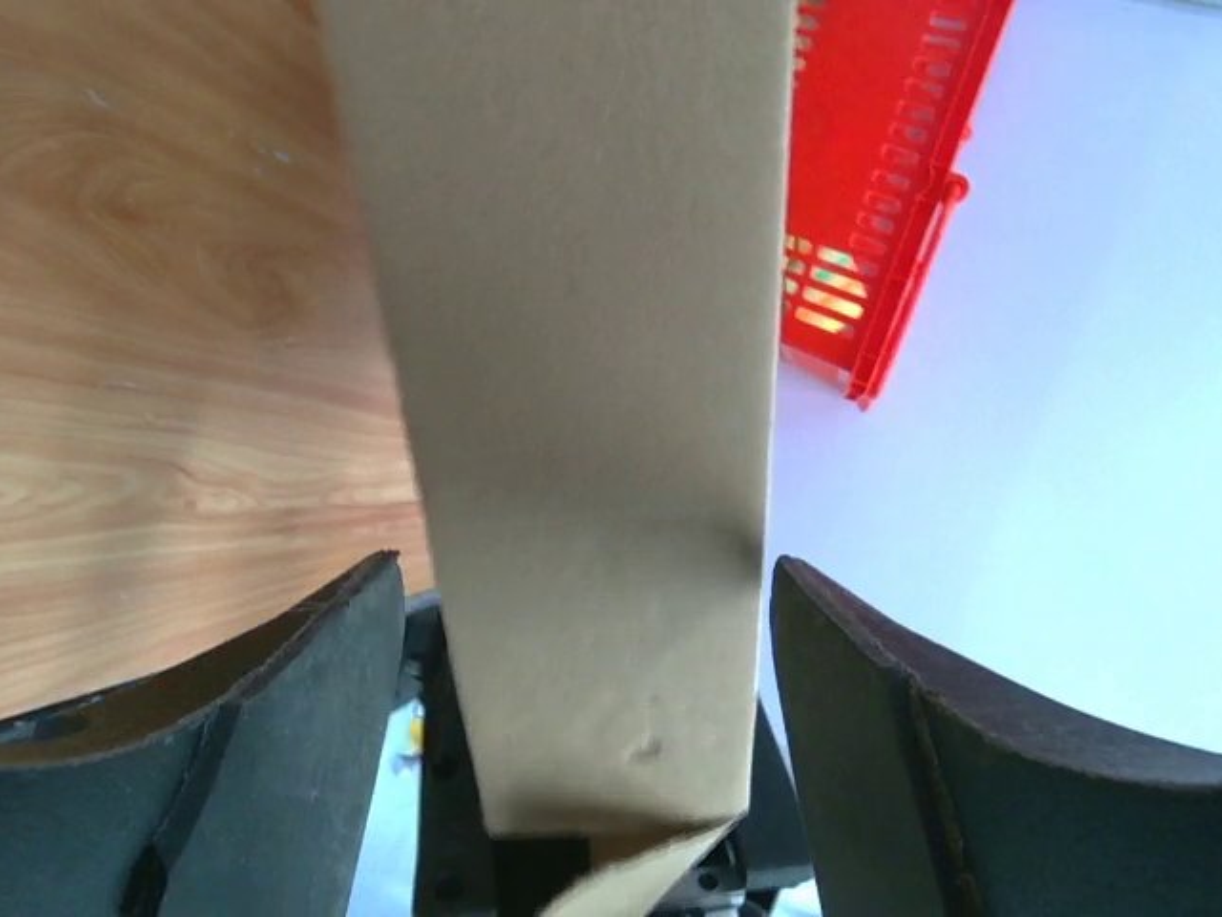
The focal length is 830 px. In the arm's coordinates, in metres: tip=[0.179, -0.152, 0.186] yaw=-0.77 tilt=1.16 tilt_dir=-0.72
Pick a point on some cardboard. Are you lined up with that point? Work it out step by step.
Cardboard: pixel (564, 125)
Spot straight below the gripper: (585, 563)
Offset right in the image ≈ 0.019 m, after correcting for the viewing angle (in raw pixels, the point is left of the landing spot)
Offset up in the image ≈ 0.071 m
Image right, in the arm's axes = (cos(yaw), sin(yaw)) = (cos(-0.77), sin(-0.77)) = (0.718, -0.696)
Image up, in the arm's axes = (-sin(yaw), cos(yaw)) = (0.696, 0.718)
Move = offset right · image right + offset up · image up = 0.019 · (0.718, -0.696) + 0.071 · (0.696, 0.718) = (0.063, 0.038) m
New position = tip + move = (0.179, -0.152) + (0.063, 0.038) = (0.242, -0.114) m
Length of the move = √(0.063² + 0.038²) = 0.074 m
Lined up (within 0.02 m)? 0.074 ≥ 0.02, so no
